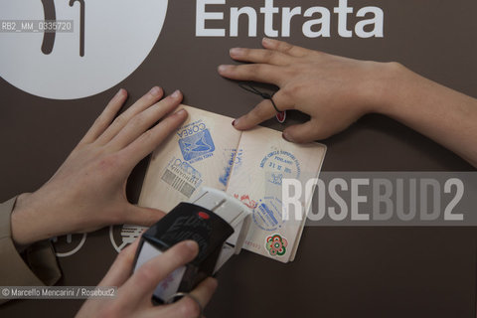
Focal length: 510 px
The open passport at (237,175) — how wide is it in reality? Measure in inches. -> ~6.8 inches.
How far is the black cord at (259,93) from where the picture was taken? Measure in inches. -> ~21.5 inches.
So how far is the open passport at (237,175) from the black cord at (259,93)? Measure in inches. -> ~3.6 inches.
